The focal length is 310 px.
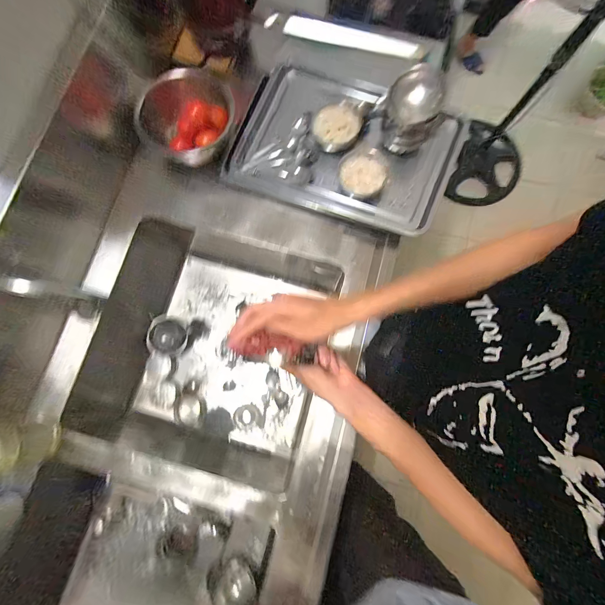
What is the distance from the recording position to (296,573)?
0.834 meters

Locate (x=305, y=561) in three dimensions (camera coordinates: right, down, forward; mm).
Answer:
(7, 721, 855)

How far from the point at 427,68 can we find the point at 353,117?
165 millimetres

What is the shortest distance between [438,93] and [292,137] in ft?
1.058

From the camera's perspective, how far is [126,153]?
30.92 inches

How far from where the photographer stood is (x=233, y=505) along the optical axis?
0.625 meters

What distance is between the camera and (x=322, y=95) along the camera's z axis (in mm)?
790

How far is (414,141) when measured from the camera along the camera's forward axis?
646mm

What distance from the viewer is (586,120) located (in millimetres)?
1747

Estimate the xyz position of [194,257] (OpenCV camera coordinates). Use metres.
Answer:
(-0.344, -0.142, 0.979)

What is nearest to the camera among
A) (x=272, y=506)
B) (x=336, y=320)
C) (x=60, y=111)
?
(x=336, y=320)

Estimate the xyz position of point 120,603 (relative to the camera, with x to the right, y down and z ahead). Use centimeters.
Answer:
(-47.0, 77.9, 79.5)

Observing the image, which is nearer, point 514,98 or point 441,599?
point 441,599

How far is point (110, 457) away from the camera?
0.701 metres

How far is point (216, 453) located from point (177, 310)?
0.429 meters

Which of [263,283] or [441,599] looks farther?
[263,283]

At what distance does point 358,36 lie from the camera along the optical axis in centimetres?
80.7

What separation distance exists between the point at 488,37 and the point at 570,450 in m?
2.378

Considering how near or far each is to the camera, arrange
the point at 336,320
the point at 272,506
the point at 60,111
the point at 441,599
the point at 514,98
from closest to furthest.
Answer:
the point at 336,320
the point at 441,599
the point at 272,506
the point at 60,111
the point at 514,98

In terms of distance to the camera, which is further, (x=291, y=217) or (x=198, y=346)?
(x=198, y=346)

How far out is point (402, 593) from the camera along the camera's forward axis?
0.493m

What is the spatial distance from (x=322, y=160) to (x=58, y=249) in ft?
2.449

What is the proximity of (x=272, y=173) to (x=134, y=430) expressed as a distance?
0.743 metres
